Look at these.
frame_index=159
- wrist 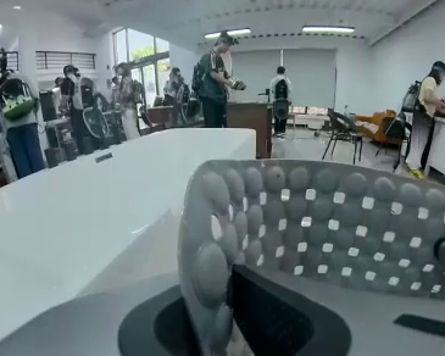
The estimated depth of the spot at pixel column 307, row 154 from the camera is 2.7m.
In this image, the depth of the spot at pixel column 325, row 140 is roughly 3.7m.
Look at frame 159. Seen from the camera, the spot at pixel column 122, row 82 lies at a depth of 2.7m.
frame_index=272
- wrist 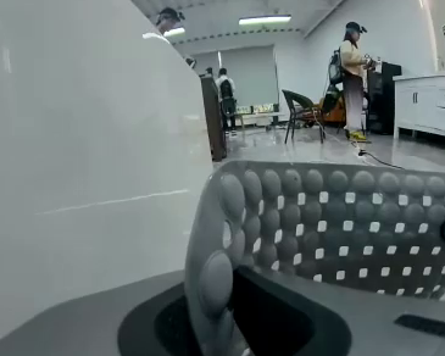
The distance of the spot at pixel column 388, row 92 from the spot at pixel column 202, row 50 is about 5.2m.
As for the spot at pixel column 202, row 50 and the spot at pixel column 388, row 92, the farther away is the spot at pixel column 202, row 50.
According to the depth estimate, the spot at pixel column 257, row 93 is 5.7m from the camera.
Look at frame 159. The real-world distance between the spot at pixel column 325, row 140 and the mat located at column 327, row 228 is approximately 4.3m.
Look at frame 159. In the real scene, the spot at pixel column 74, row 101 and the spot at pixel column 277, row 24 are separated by 5.1m, point to point.
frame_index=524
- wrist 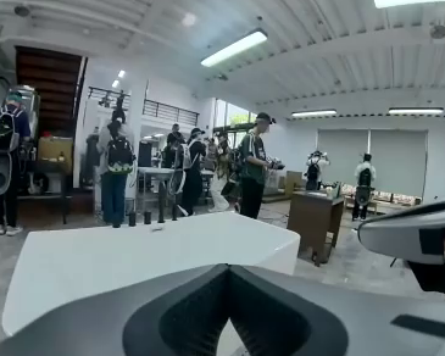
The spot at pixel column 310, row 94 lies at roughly 4.1m from the camera.
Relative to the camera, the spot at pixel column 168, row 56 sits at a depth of 3.0m.
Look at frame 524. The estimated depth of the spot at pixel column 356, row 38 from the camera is 1.8m.
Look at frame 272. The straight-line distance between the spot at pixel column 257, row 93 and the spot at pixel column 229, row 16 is 2.6m.
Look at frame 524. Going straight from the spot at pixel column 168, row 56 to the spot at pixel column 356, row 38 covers 3.1m.
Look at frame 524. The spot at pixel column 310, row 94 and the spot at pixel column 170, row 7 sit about 3.7m from each other.
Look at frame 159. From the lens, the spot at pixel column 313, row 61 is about 5.0m away.
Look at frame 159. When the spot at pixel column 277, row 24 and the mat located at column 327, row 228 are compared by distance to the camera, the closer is the mat located at column 327, row 228.
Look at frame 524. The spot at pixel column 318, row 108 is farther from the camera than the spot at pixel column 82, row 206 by 1.7m.
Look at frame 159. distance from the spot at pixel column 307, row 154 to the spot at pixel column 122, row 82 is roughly 3.3m
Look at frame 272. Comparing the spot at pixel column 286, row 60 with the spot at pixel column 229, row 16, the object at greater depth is the spot at pixel column 286, row 60.
